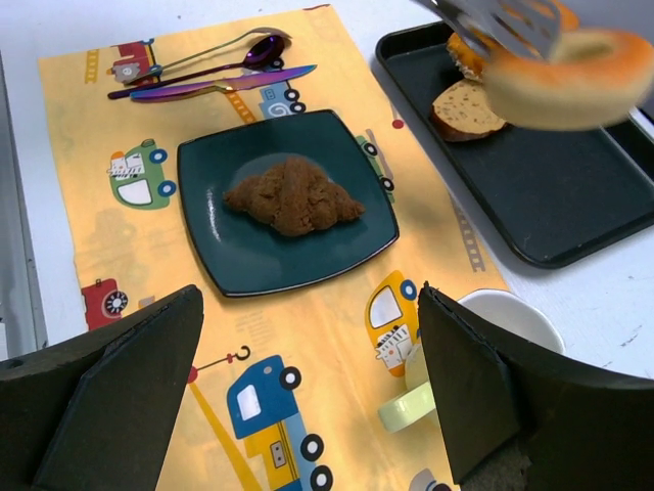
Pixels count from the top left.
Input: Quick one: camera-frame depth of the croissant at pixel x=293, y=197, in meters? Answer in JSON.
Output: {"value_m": 0.337}
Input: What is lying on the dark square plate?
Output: A brown croissant
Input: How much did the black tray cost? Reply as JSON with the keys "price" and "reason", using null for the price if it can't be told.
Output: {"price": null, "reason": "The photo does not show what the tray cost."}
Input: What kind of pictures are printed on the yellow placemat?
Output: Cartoon vehicles
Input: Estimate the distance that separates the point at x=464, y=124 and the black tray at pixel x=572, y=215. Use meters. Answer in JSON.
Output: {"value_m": 0.150}
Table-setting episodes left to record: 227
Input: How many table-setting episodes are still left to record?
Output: There are 227 episodes left to record.
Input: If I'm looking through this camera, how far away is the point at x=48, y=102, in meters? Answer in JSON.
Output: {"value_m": 0.431}
